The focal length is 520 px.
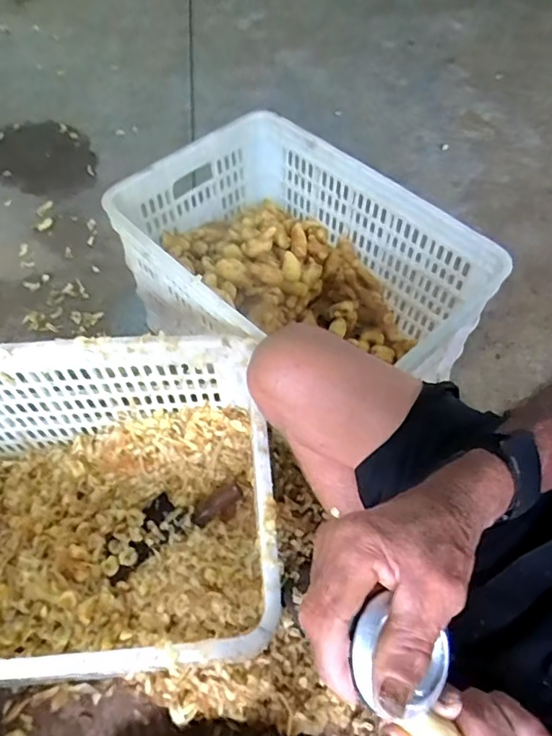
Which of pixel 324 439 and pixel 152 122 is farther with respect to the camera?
pixel 152 122

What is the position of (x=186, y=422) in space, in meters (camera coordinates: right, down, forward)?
(-0.132, 0.081, 0.762)

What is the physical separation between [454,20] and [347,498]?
184.1cm

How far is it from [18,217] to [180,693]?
3.504 feet

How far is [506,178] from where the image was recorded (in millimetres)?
1258

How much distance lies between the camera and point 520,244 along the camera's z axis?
1.159 m

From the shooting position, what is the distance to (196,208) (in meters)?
0.954

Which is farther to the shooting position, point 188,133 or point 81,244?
point 188,133

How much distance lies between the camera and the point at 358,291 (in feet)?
3.172

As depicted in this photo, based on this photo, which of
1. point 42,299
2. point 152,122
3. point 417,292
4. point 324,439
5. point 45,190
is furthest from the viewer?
point 152,122

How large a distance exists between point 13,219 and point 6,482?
679 millimetres

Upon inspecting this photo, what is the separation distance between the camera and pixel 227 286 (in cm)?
82.9

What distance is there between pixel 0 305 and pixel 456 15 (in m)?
1.687

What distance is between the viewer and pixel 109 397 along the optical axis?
73.0 centimetres

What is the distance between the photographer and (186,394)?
73.6 cm

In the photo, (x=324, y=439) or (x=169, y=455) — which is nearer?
(x=324, y=439)

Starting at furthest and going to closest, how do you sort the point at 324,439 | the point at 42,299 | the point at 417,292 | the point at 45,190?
the point at 45,190
the point at 42,299
the point at 417,292
the point at 324,439

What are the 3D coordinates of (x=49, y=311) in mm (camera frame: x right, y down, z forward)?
(-458, -113, 1054)

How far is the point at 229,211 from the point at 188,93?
687mm

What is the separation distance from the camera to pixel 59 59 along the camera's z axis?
167.7cm

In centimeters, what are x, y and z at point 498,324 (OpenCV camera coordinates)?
(44.1, -8.5, 102.1)

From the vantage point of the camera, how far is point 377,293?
95.9cm

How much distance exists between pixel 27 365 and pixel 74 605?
1.064 feet
